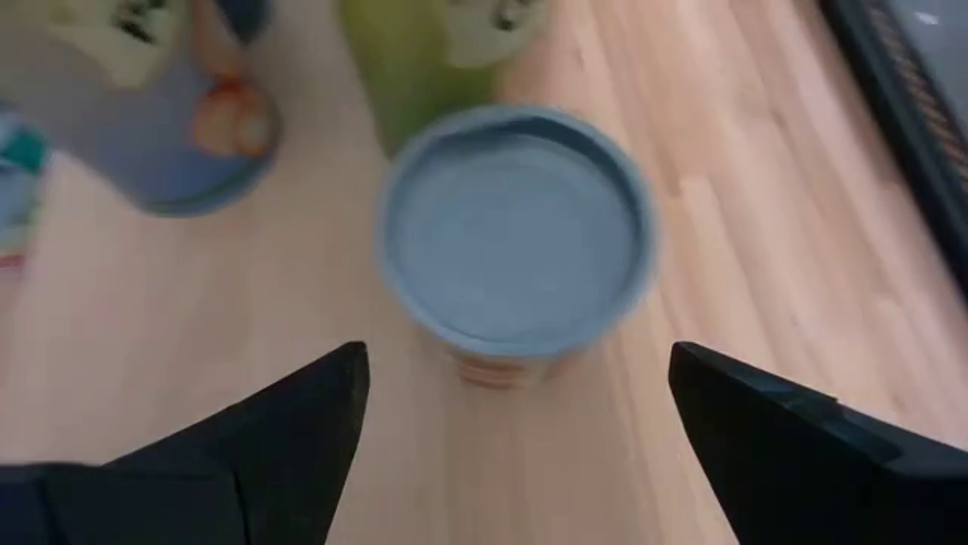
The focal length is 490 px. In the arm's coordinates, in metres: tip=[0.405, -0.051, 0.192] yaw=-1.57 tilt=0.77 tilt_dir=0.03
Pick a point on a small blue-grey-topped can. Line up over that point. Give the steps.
Small blue-grey-topped can: pixel (515, 244)
Where the gripper would land: (527, 360)
Error right in the image ≈ -0.003 m
Error up in the image ≈ 0.026 m
Image right, in the arm's axes = (cos(yaw), sin(yaw)) = (cos(-1.57), sin(-1.57)) = (0.001, -1.000)
Image up, in the arm's axes = (-sin(yaw), cos(yaw)) = (1.000, 0.001)
Move = error right × image right + error up × image up = -0.003 × (0.001, -1.000) + 0.026 × (1.000, 0.001) = (0.026, 0.003) m
Target = tip + move = (0.405, -0.051) + (0.026, 0.003) = (0.431, -0.048) m
Length of the move = √(0.026² + 0.003²) = 0.026 m
Lined up to begin with (within 0.02 m)? 0.026 ≥ 0.02, so no
